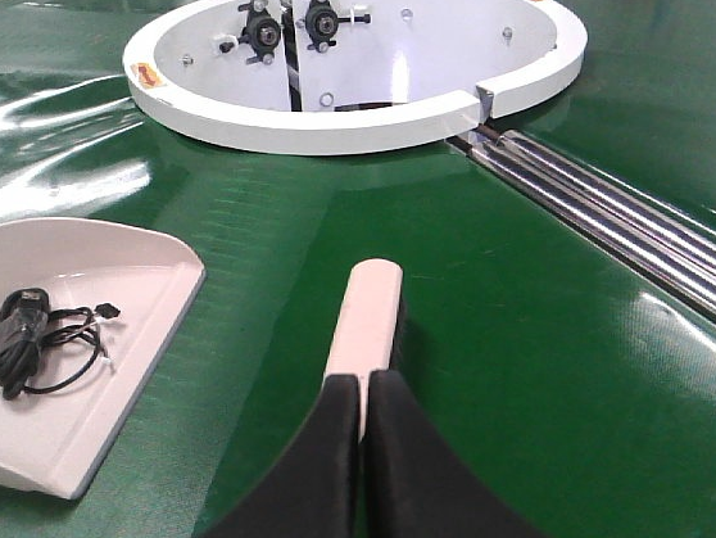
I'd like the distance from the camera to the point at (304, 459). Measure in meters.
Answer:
Depth: 0.086 meters.
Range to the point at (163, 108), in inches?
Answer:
Roughly 28.6 inches from the viewpoint.
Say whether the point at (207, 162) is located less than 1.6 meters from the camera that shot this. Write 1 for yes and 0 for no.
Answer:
1
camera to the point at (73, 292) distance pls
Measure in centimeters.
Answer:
Estimated at 52.0 centimeters.
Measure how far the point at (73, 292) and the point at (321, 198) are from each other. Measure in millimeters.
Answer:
Roughly 238 millimeters.
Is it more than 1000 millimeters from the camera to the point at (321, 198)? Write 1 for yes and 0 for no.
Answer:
0
